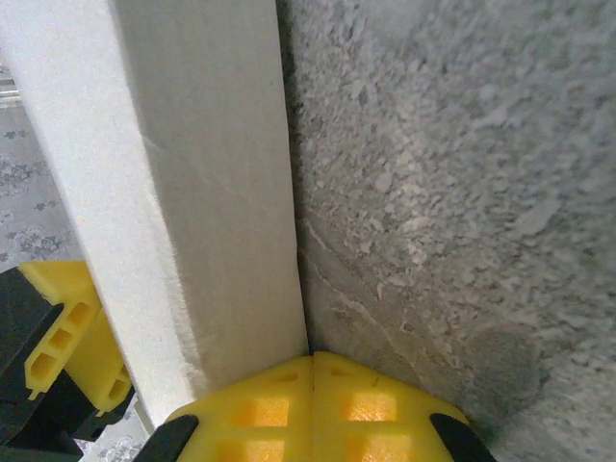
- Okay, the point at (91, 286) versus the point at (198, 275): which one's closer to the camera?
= point at (198, 275)
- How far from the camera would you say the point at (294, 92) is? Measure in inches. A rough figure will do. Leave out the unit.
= 3
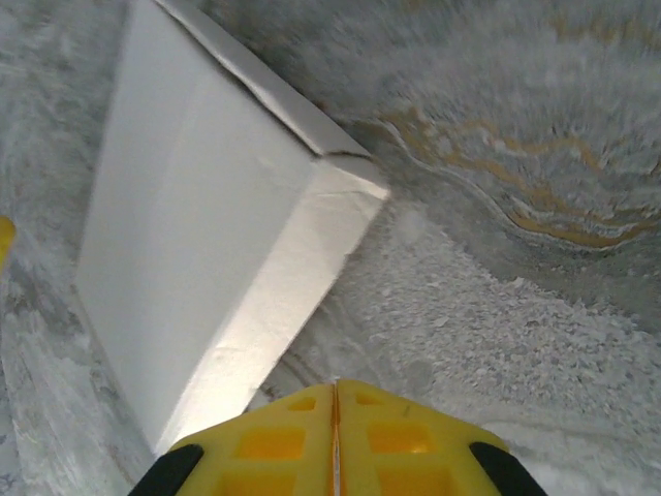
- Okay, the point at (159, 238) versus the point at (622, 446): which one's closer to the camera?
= point at (622, 446)
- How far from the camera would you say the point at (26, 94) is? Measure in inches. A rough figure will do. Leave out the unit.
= 14
